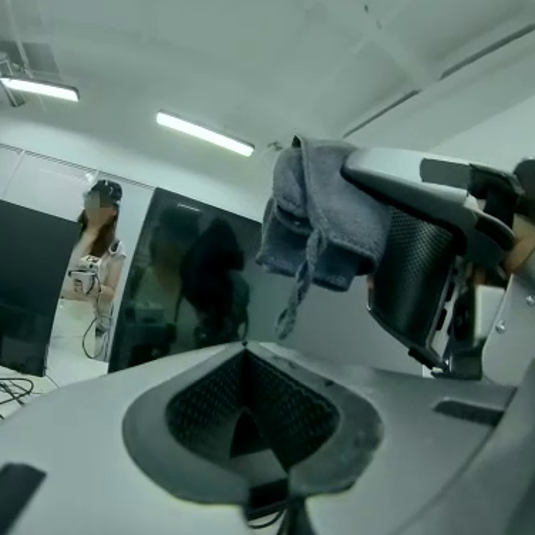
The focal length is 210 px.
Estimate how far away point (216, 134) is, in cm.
229.2
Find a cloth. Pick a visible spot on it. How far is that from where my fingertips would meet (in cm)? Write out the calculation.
Where the fingertips would meet: at (255, 336), depth ≈ 11.0 cm
Cloth: at (329, 214), depth ≈ 11.5 cm
Ahead = object depth - fingertip depth = 11.5 - 11.0 = 0.5 cm
Right of the fingertips ≈ 4.2 cm
Down from the fingertips ≈ -6.7 cm
Straight-line distance = √(ahead² + right² + down²) = √(0.5² + 4.2² + (-6.7)²) = 7.9 cm
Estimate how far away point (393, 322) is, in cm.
12.1
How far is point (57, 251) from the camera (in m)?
0.406
